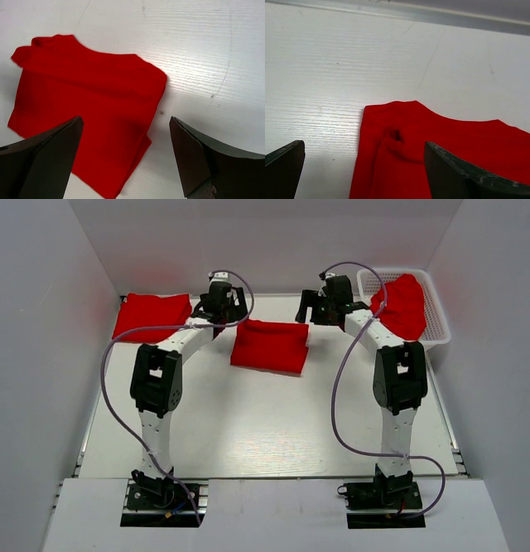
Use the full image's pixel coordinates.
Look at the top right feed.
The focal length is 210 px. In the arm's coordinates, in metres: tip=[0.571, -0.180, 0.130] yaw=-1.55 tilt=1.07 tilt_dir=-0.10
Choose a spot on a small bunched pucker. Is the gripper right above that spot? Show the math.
Small bunched pucker: at (394, 136)
Where the gripper would land: (347, 151)
Error right in the picture ≈ 0.055 m
Error up in the picture ≈ 0.019 m
Picture right, in the arm's axes = (cos(yaw), sin(yaw)) = (cos(-1.55), sin(-1.55)) = (0.021, -1.000)
Picture up, in the arm's axes = (-sin(yaw), cos(yaw)) = (1.000, 0.021)
Move = error right × picture right + error up × picture up = 0.055 × (0.021, -1.000) + 0.019 × (1.000, 0.021) = (0.020, -0.055) m
New position = tip + move = (0.571, -0.180) + (0.020, -0.055) = (0.591, -0.235) m
Distance to move = √(0.020² + (-0.055)²) = 0.059 m
Lined up (within 0.02 m)? 0.059 ≥ 0.02, so no
